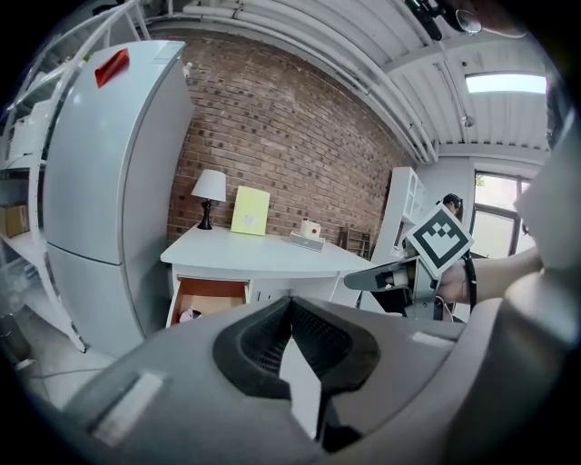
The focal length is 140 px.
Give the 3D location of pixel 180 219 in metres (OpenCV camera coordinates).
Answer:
(-0.770, -0.083, 0.809)

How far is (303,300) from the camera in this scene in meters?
0.099

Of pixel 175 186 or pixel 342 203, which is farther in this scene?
pixel 342 203

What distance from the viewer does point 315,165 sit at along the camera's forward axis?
1.137 metres

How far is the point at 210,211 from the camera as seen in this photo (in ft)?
2.910

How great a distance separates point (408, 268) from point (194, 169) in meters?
1.123

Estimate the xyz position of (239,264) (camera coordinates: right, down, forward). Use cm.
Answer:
(-18.9, 12.5, 48.5)

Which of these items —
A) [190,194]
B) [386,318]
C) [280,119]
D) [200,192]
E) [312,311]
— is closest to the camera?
[386,318]

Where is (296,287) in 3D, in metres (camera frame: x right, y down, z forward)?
(0.056, 0.505, 1.172)

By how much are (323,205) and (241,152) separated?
0.841 m

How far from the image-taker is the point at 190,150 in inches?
28.79

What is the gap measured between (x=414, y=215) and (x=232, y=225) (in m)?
2.385

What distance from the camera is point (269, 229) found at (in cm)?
109.9

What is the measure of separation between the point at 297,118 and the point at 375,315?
1.345 meters

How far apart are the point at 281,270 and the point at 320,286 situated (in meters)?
0.492

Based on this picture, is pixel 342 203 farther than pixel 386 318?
Yes

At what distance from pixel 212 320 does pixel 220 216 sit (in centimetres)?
98.4

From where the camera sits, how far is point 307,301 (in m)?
0.097

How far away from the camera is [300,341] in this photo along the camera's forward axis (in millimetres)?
91

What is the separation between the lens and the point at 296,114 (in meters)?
0.954

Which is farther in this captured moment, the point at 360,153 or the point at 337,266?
the point at 360,153

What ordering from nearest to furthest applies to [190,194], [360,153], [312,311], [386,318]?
[386,318], [312,311], [190,194], [360,153]

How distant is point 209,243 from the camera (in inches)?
23.34
